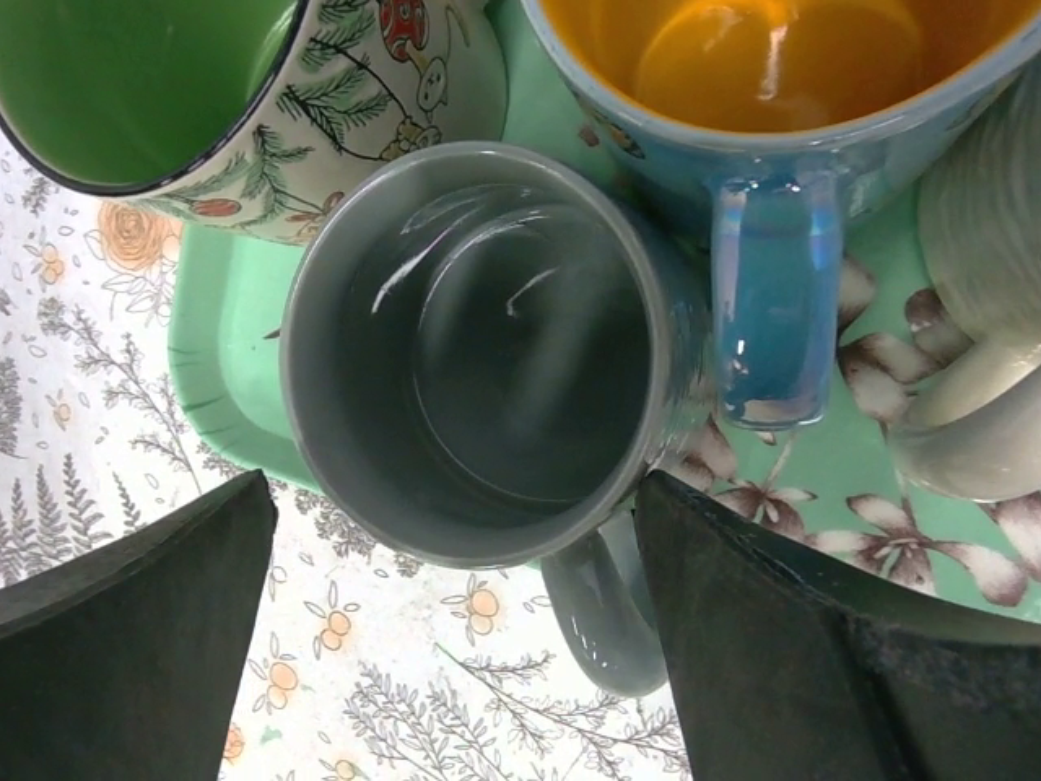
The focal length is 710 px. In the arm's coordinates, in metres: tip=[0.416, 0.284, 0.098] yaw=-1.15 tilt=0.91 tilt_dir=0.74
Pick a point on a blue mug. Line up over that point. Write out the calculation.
Blue mug: at (762, 194)
Spot straight below the gripper: (523, 458)
Offset right in the picture ≈ 0.060 m
Offset up in the picture ≈ 0.051 m
Picture right, in the arm's axes = (cos(yaw), sin(yaw)) = (cos(-1.15), sin(-1.15)) = (0.408, -0.913)
Picture up, in the arm's axes = (-sin(yaw), cos(yaw)) = (0.913, 0.408)
Move = offset right × picture right + offset up × picture up = 0.060 × (0.408, -0.913) + 0.051 × (0.913, 0.408) = (0.071, -0.034) m
Target = tip + move = (0.416, 0.284) + (0.071, -0.034) = (0.487, 0.250) m
Length of the move = √(0.071² + (-0.034)²) = 0.079 m
Lined up already (within 0.02 m)? 0.079 ≥ 0.02, so no
